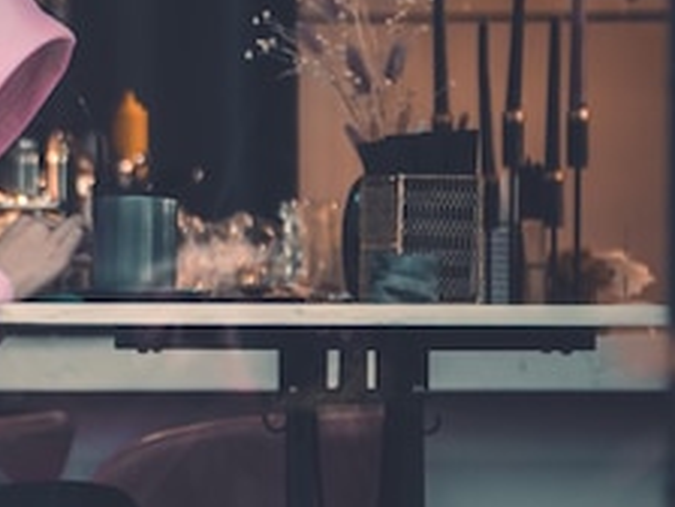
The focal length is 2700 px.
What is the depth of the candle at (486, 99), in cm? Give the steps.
Edge pixels: (480, 19), (489, 179)
True span ≈ 26.1 cm
Span in pixels = sqrt((489 - 480)^2 + (179 - 19)^2) = 160 px
Depth = focal length * true span / span in pixels = 2700 * 26.1 / 160 = 440.4 cm
